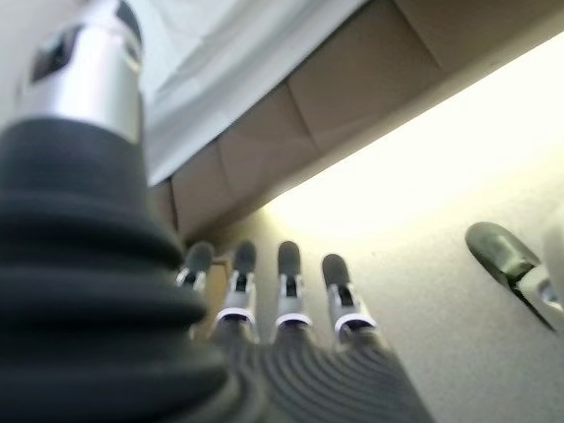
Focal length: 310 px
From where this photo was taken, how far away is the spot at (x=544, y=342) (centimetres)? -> about 55.1cm
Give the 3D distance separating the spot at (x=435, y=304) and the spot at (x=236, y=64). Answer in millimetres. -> about 570mm
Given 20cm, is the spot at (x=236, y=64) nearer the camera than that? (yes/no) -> no
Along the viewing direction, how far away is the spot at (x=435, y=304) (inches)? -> about 24.3in
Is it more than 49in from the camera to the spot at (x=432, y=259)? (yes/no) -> no
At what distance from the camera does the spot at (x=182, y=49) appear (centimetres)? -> about 50.2cm
